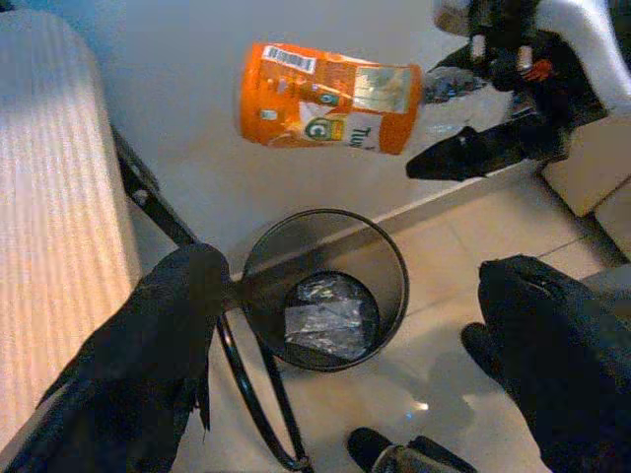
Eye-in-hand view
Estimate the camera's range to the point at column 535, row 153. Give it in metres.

0.213 m.

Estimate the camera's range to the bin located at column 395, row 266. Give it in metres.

0.696 m.

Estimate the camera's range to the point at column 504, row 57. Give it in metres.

0.184 m.

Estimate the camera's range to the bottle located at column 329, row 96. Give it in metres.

0.210 m.

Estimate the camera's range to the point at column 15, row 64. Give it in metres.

0.196 m.

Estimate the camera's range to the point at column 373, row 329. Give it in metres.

0.752 m.

